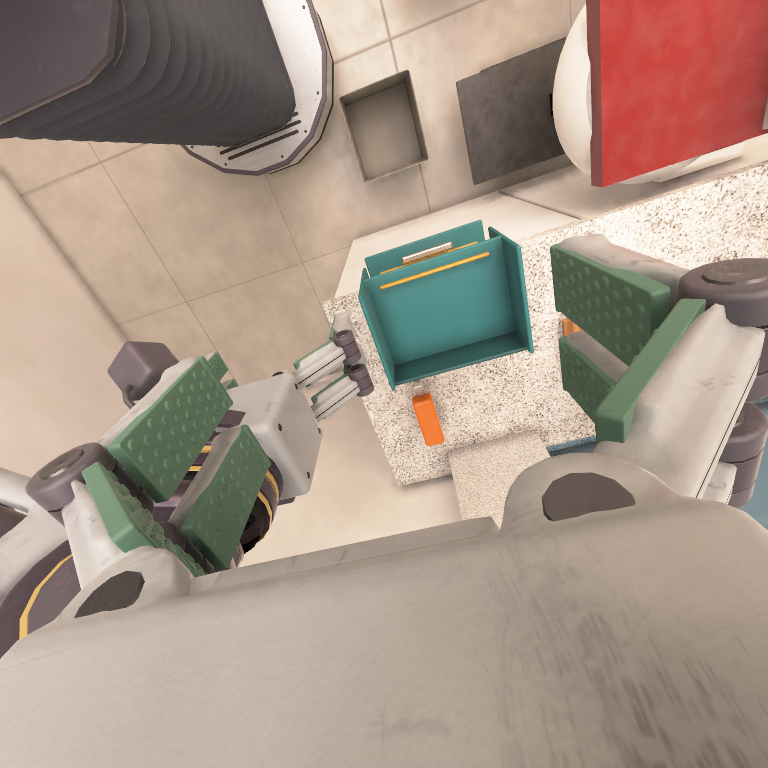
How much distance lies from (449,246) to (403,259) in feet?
0.294

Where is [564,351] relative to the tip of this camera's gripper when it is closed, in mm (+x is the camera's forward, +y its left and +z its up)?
(-10, -56, 6)

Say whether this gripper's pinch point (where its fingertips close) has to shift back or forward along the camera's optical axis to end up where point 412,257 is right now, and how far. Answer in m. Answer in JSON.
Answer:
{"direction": "forward", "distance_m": 0.593}

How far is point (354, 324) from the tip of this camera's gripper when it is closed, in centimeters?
80.1

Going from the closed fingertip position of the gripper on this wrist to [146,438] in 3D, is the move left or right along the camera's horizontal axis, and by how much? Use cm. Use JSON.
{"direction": "left", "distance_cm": 6.1}

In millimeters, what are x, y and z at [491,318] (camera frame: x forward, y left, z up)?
(713, -203, 124)

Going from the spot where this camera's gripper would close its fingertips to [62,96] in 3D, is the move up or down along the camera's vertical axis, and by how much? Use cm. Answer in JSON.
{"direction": "up", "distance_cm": 32.3}

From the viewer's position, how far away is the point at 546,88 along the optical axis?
117.9 cm

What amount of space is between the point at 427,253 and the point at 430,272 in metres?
0.078

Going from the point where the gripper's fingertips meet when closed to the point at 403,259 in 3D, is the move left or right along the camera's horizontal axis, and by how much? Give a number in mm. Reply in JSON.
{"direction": "right", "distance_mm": 36}

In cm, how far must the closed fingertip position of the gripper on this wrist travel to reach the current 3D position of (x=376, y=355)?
83.3

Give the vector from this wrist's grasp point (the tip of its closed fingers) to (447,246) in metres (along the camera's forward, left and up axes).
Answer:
(0.583, -0.119, 0.255)

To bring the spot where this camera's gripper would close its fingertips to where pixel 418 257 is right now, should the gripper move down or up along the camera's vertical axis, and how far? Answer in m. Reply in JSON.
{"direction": "up", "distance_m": 0.238}

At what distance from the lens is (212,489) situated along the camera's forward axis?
113mm

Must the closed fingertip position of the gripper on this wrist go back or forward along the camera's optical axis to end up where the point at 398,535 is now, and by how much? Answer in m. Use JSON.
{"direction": "back", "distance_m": 0.084}

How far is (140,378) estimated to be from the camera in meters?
0.191

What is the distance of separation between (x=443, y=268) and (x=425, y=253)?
8.0cm

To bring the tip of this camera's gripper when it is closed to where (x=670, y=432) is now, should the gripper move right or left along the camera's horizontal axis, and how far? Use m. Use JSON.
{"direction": "right", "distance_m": 0.034}

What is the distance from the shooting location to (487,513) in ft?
2.969

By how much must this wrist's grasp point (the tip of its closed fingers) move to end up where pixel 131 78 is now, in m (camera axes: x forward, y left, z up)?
(0.330, 0.309, 0.368)
